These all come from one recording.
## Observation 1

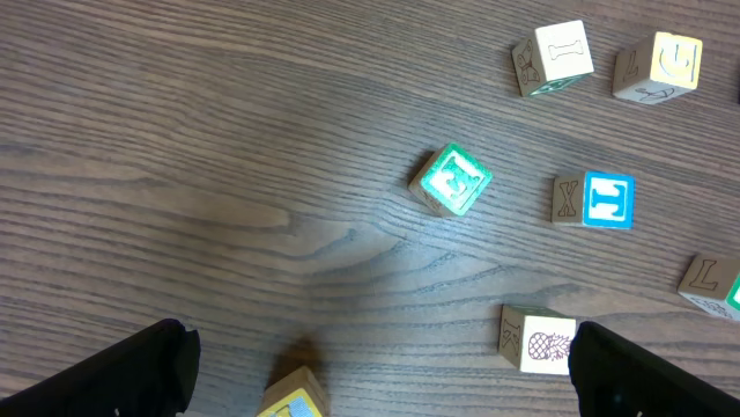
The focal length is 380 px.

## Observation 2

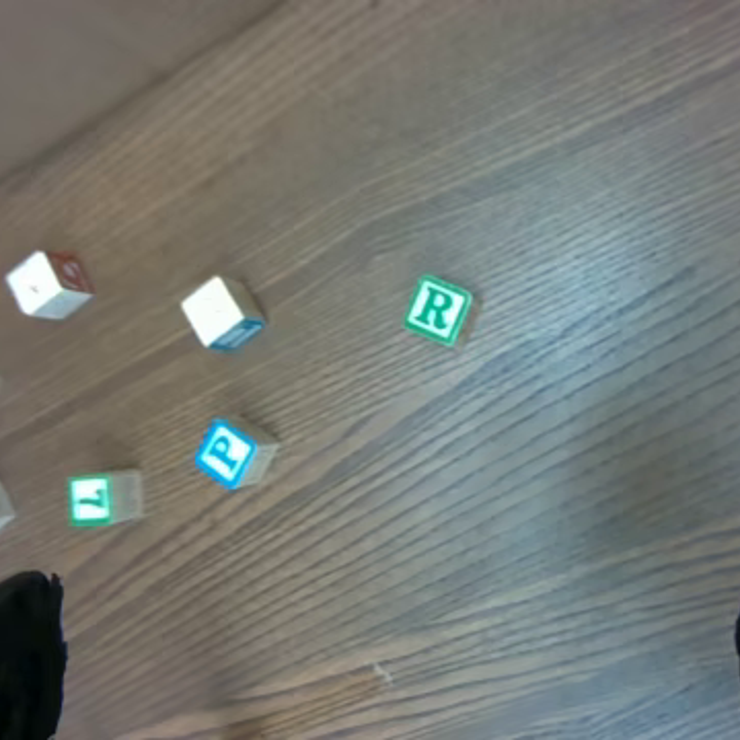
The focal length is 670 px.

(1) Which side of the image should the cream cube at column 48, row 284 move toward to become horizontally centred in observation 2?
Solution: right
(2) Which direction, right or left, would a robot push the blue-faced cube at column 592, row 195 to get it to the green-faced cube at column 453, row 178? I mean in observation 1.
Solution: left
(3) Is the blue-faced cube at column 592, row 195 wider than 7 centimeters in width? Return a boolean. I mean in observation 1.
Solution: false
